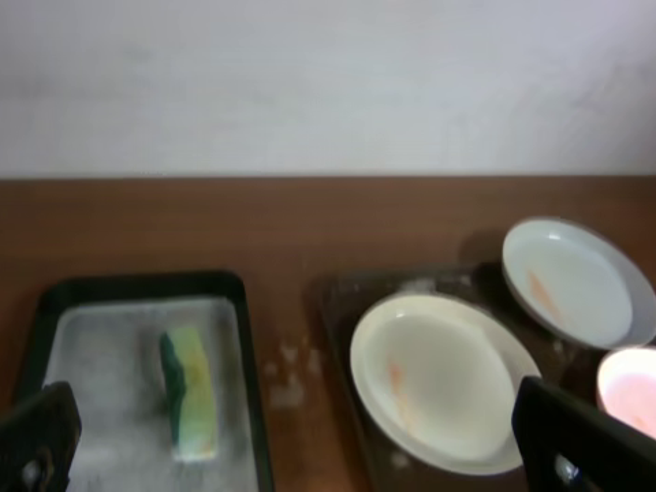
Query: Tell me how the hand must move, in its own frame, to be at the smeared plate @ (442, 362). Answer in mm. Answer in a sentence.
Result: It's 143 mm to the right, 228 mm down and 277 mm forward in the gripper's frame.
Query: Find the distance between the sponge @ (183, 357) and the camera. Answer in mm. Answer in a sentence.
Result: In camera coordinates, the sponge @ (183, 357) has a depth of 359 mm.
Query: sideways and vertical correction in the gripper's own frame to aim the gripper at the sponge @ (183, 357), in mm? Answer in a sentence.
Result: Move the gripper 93 mm to the left and 166 mm down.
